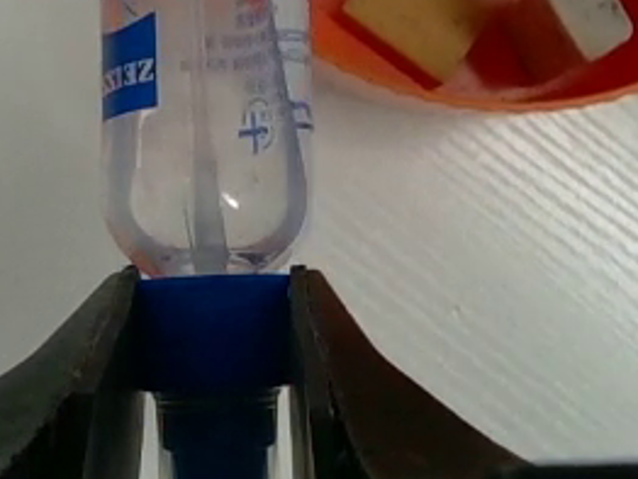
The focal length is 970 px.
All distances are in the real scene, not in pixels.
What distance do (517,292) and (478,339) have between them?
0.057 ft

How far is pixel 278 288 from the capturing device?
0.448ft

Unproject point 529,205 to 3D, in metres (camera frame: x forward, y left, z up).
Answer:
(0.282, -0.060, 0.010)

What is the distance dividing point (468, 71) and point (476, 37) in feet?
0.040

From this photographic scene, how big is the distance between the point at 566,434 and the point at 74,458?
0.226m

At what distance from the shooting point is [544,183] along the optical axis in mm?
282

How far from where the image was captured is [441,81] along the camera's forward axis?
0.237m

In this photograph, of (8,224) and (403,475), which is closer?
(403,475)

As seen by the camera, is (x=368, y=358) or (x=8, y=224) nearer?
(x=368, y=358)

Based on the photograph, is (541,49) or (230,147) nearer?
(230,147)

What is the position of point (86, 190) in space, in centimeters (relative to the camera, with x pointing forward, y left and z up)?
(28.0, 6.9, 1.4)

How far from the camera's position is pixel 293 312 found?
125 millimetres

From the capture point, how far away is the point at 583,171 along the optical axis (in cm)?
28.2

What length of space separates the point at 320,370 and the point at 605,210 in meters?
0.200

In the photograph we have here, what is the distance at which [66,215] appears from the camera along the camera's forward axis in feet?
0.921

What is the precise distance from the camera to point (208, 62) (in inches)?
5.23

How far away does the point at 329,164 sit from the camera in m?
0.281

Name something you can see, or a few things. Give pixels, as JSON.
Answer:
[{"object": "blue-and-white clear tube", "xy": [200, 15]}]
